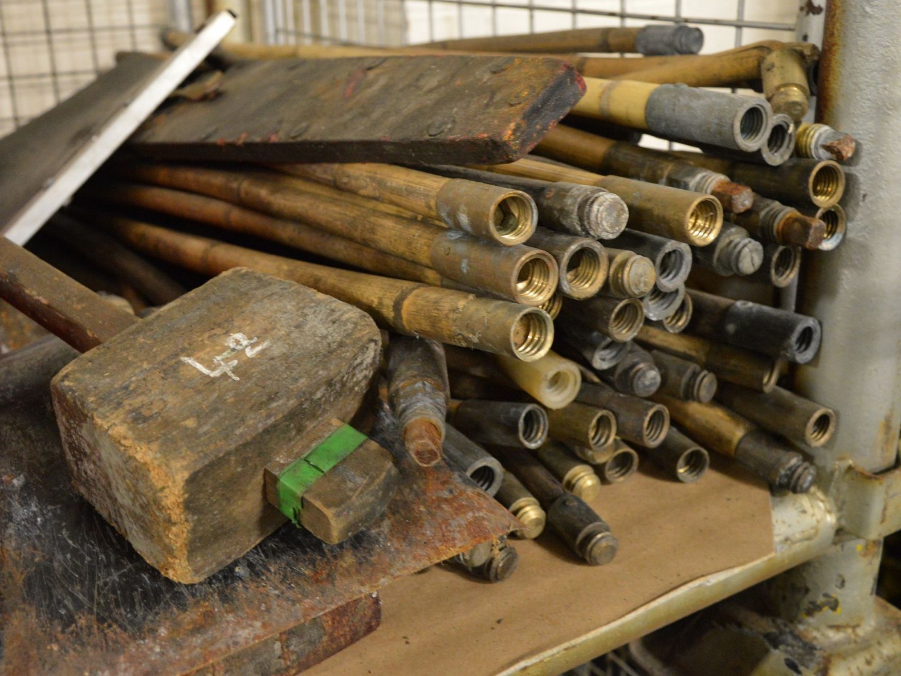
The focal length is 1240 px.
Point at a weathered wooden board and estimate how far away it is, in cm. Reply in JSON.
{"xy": [370, 111], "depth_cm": 80.3}
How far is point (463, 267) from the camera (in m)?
0.678
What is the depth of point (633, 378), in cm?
75.6
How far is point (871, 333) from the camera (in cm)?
76.9
